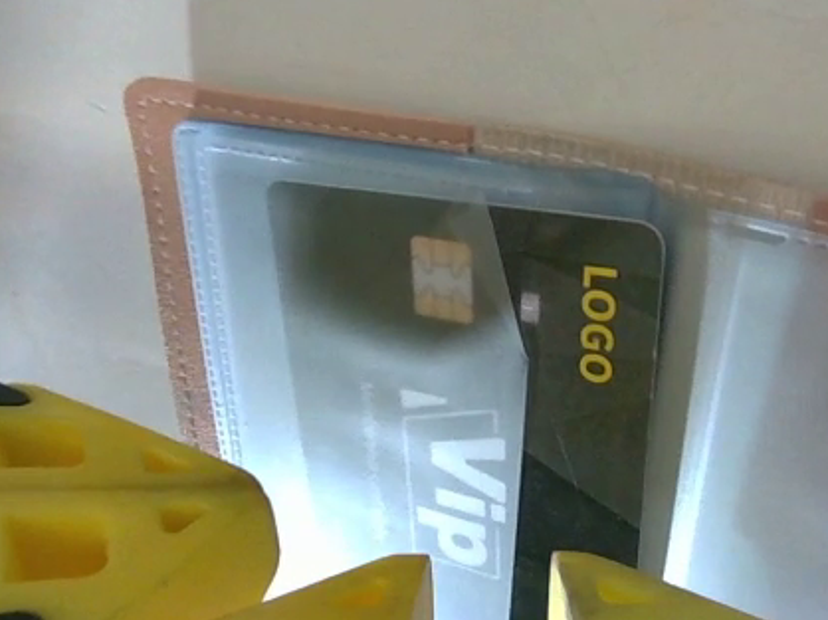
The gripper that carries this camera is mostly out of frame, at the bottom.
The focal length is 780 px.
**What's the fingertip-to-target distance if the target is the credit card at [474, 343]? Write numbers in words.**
thirty-one millimetres

